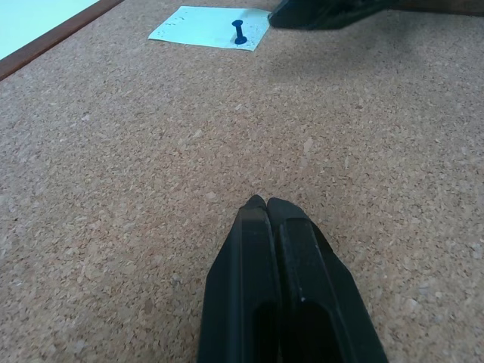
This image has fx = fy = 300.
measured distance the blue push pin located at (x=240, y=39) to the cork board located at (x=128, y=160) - 108 millimetres
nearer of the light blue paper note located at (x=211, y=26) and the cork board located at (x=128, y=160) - The cork board
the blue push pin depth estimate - 184 millimetres
